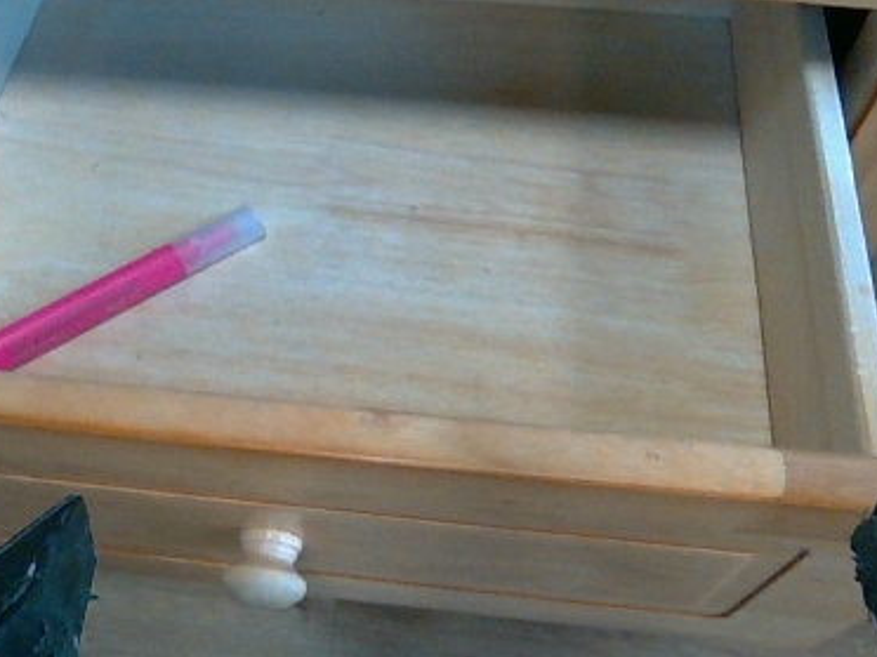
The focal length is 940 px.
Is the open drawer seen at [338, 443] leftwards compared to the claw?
Yep
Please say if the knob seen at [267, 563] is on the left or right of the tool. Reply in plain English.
Horizontally, the knob seen at [267, 563] is offset from the gripper to the left.
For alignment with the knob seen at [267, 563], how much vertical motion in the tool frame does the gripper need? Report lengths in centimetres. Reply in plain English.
In the wrist view, the vertical jog that puts the tool tip in line with the knob seen at [267, 563] is 12.7 cm down.
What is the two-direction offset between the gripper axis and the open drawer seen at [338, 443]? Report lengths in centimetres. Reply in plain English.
The alignment correction needed for the open drawer seen at [338, 443] in the gripper frame is 1.8 cm left and 6.4 cm down.
